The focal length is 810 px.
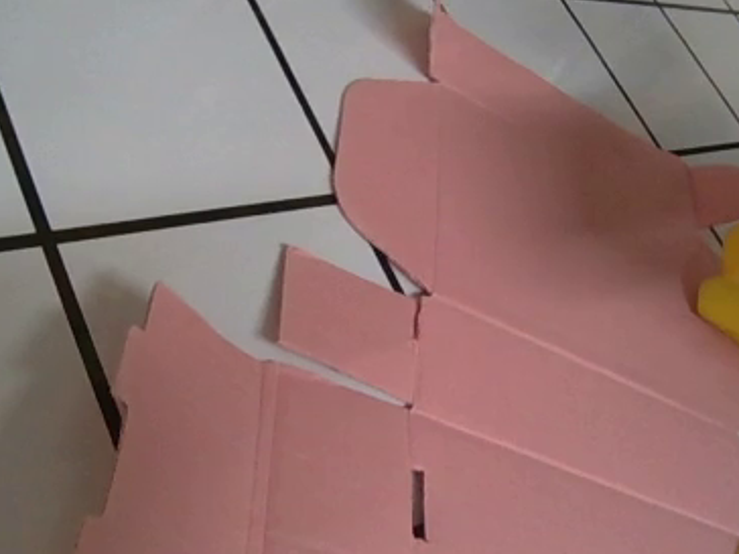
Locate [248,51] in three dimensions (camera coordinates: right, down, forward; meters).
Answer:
(-0.040, -0.075, 0.265)

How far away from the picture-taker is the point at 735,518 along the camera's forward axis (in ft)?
0.93

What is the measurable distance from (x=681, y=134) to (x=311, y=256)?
25.5cm

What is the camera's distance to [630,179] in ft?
1.18

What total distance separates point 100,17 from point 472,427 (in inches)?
6.48

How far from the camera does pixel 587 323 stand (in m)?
0.29

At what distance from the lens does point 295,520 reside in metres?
0.19

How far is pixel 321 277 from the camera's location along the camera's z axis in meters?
0.23

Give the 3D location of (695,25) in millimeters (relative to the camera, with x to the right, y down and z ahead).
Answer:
(197, -153, 498)

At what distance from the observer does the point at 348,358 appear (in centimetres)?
22.5

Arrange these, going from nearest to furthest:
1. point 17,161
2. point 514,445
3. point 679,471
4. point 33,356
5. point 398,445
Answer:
point 33,356 → point 17,161 → point 398,445 → point 514,445 → point 679,471

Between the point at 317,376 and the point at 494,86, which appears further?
the point at 494,86

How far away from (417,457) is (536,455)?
0.148 ft

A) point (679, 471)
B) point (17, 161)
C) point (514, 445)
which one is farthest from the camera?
point (679, 471)

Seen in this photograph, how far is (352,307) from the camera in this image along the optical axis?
23.5 centimetres

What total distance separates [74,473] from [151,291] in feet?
0.17

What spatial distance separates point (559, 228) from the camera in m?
0.31

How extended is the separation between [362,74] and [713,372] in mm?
178

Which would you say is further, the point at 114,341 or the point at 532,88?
the point at 532,88

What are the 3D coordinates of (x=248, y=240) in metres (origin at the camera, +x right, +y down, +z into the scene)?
(-0.034, -0.010, 0.226)

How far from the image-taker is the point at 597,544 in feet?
0.79

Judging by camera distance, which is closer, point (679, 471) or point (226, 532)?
point (226, 532)

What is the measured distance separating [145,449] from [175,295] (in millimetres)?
42
